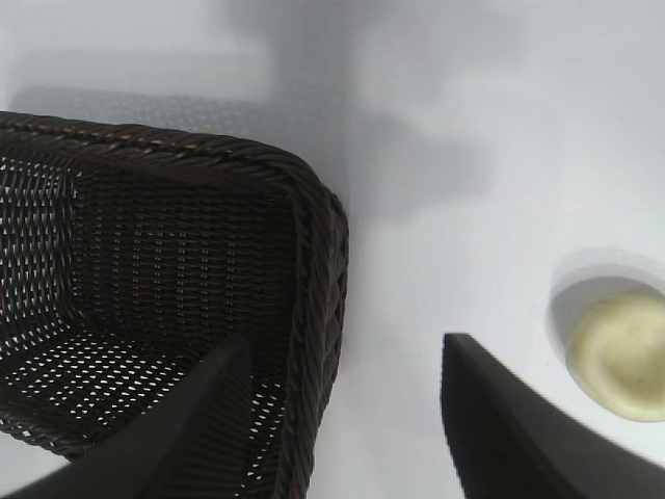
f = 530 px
The surface at (533,417) — depth?
A: 8.3 centimetres
B: 3.8 centimetres
-> A: 8.3 centimetres
Distance of the surface at (393,194) from camera < 10 centimetres?
A: Yes
B: No
-> B: No
Does the surface at (570,125) or the surface at (58,95) sit farther from the camera?
A: the surface at (570,125)
B: the surface at (58,95)
-> B: the surface at (58,95)
i need the depth for the surface at (73,92)
A: 41.0 centimetres
B: 74.6 centimetres
-> A: 41.0 centimetres
I'd like the distance from the camera to the surface at (233,18).
A: 57.2 centimetres
B: 91.8 centimetres
C: 35.7 centimetres
-> C: 35.7 centimetres
Distance of the surface at (628,236) from the lens?
A: 44.6 centimetres
B: 27.8 centimetres
-> B: 27.8 centimetres
